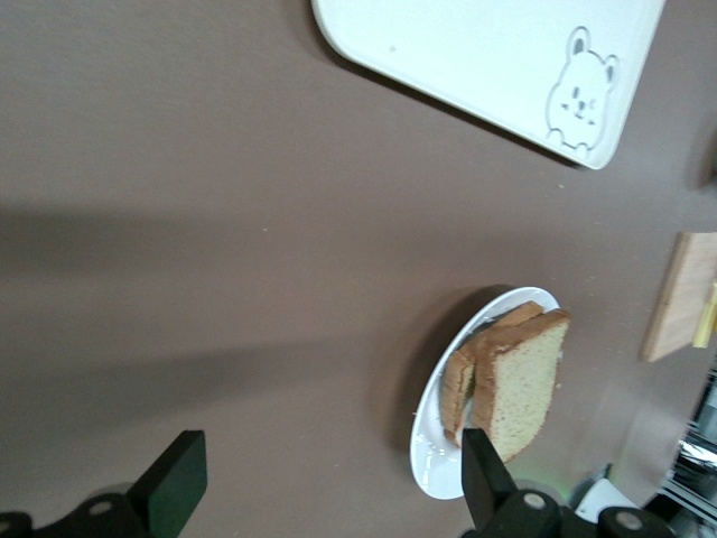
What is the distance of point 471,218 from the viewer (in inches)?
14.40

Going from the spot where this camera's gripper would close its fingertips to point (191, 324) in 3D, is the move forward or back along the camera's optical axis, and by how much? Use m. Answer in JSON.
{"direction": "forward", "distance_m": 0.078}

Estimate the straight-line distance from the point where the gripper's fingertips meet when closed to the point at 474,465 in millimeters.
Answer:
56

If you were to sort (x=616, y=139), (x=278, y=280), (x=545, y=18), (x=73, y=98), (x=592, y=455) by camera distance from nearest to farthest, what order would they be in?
(x=73, y=98)
(x=278, y=280)
(x=545, y=18)
(x=616, y=139)
(x=592, y=455)

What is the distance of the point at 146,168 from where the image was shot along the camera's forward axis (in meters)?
0.206

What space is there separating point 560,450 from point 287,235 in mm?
607

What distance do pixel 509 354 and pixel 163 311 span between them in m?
0.262

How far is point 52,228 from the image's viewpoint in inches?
7.48

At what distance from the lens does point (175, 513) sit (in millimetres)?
127

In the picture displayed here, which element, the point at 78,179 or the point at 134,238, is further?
the point at 134,238

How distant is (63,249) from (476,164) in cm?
28.6

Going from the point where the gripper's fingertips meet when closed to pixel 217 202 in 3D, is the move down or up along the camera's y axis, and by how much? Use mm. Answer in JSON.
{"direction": "up", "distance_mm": 100}

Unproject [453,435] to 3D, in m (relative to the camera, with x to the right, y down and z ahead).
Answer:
(0.085, 0.151, 0.404)

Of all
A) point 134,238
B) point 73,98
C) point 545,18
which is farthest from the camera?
point 545,18

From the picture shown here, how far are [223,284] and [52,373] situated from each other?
9.1cm

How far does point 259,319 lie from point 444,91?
0.200 metres

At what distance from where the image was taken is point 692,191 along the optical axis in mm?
685

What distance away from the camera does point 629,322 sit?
68.3 cm

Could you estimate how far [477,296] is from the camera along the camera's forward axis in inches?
15.97

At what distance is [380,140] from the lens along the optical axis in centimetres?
28.5

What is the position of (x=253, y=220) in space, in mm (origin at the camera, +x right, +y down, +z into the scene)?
(-62, -31, 247)

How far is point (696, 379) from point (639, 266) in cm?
74.8

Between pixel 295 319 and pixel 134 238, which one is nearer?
pixel 134 238

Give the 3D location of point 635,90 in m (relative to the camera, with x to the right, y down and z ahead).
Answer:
(0.303, -0.203, 0.476)

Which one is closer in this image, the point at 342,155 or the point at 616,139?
the point at 342,155

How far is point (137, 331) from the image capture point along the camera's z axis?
0.225 metres

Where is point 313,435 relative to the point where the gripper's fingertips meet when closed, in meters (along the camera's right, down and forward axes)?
(-0.027, 0.060, 0.163)
